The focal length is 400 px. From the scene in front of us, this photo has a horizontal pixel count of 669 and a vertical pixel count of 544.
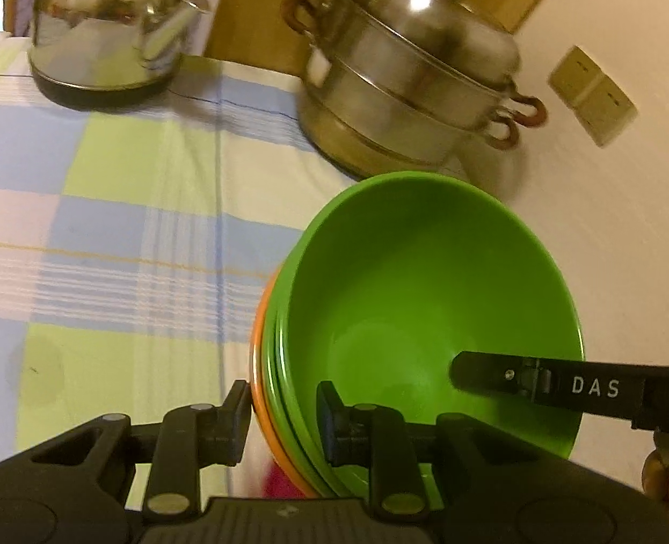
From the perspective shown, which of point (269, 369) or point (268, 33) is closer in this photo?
point (269, 369)

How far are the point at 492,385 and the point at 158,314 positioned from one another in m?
0.278

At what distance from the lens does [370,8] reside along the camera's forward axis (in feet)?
1.274

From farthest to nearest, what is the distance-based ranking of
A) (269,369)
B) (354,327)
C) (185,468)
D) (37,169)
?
1. (37,169)
2. (354,327)
3. (269,369)
4. (185,468)

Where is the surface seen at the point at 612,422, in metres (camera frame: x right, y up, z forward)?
(0.381, -0.190, 0.413)

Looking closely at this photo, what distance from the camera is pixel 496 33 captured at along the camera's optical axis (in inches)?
15.94

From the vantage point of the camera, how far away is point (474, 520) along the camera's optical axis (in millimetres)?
54

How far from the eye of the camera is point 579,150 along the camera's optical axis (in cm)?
50.8

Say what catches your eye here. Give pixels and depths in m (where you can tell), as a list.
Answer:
- orange plate (257, 382)
- checked tablecloth (82, 253): 0.319 m
- steel kettle (109, 22): 0.329 m
- green bowl (426, 306): 0.204 m
- stacked steel steamer pot (409, 86): 0.429 m

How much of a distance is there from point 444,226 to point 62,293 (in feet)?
1.017

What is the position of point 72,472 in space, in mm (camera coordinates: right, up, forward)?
(-49, -38, 57)

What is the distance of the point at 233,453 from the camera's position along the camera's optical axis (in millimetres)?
92

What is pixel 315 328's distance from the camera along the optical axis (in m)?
0.175

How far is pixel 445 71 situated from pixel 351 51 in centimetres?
11.2

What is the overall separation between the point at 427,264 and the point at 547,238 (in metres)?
0.470

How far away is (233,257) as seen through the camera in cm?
39.7

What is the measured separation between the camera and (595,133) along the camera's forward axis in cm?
47.9

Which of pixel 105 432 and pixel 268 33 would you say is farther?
pixel 268 33
